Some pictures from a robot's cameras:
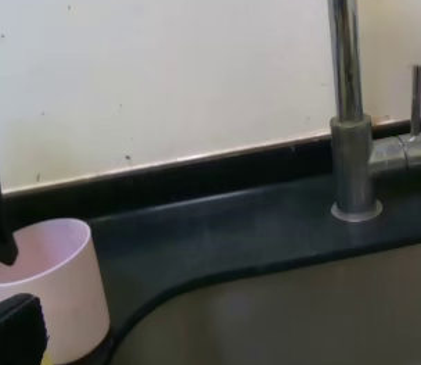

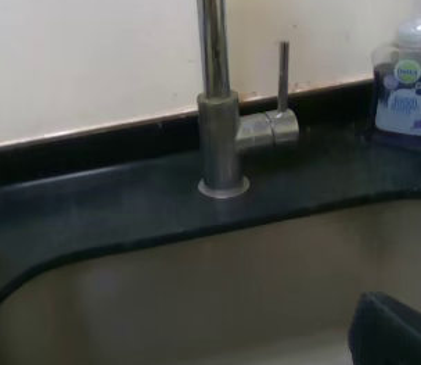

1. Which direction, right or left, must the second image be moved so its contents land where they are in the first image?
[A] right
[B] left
[A] right
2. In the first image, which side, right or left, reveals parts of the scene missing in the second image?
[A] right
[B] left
[B] left
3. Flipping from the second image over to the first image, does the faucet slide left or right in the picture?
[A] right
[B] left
[A] right
